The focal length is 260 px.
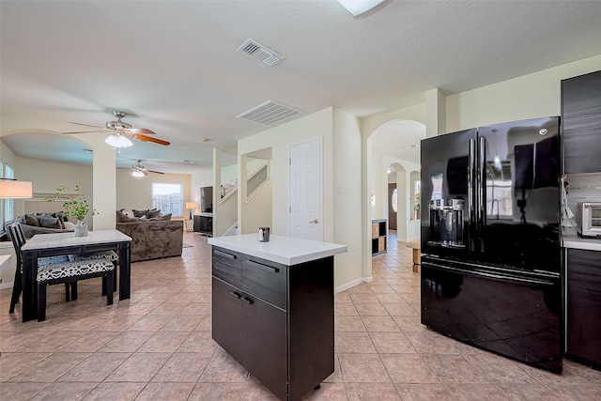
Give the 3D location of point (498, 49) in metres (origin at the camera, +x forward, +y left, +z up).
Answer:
(2.19, -1.67, 1.28)

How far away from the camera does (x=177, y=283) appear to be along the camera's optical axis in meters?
3.96

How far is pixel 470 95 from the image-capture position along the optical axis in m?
3.01

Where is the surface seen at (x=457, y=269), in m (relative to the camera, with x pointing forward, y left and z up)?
(2.30, -1.40, -0.62)

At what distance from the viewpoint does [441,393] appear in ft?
5.54

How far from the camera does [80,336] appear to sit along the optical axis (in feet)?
7.79

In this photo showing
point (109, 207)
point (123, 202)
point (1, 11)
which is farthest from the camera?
point (123, 202)

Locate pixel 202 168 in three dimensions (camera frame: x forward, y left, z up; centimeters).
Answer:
(1028, 389, 127)

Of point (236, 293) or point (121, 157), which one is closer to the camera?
point (236, 293)

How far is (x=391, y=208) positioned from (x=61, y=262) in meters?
10.9

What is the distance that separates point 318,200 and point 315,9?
232 centimetres

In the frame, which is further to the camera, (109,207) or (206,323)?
(109,207)

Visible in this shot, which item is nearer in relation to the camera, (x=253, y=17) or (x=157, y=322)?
(x=253, y=17)

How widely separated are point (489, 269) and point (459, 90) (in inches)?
80.6

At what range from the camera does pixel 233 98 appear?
3287mm

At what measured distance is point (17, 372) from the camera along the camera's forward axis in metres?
1.87

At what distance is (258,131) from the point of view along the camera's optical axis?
4.81 metres

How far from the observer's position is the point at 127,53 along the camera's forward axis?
2246mm

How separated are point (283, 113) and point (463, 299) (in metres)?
3.10

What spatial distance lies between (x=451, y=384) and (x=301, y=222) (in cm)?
257

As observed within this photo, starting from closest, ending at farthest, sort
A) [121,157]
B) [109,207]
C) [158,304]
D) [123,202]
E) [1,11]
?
[1,11]
[158,304]
[109,207]
[121,157]
[123,202]

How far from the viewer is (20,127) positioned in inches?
153

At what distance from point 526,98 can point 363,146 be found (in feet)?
6.47
